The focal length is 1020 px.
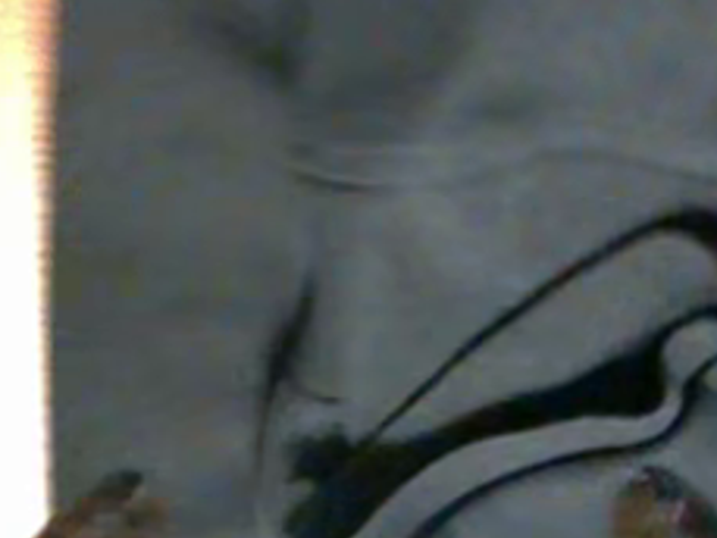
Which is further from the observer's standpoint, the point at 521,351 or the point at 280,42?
the point at 521,351

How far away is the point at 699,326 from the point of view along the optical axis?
25.9cm

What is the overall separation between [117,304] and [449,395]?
8.5 centimetres

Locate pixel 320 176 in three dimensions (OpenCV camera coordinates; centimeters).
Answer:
(-0.9, -2.3, 24.4)

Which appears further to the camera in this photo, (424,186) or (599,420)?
(599,420)

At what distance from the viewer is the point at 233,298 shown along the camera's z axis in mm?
253

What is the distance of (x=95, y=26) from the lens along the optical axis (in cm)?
23.1

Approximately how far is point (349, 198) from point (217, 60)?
0.148 ft

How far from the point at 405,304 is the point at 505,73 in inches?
2.44

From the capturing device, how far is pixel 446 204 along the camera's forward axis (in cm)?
24.5

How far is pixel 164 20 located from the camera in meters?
0.232

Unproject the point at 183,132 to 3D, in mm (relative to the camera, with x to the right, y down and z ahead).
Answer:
(-41, -33, 240)

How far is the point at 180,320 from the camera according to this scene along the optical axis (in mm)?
254

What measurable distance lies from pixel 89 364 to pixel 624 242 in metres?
0.136

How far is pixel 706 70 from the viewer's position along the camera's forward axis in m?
0.243

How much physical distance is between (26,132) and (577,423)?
15.3 centimetres

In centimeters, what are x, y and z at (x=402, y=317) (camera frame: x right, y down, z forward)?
(1.1, 1.1, 25.4)

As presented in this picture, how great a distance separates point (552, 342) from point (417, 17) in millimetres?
89

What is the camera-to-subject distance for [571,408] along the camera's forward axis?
10.42 inches

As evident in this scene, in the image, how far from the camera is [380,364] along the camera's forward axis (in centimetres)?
25.7
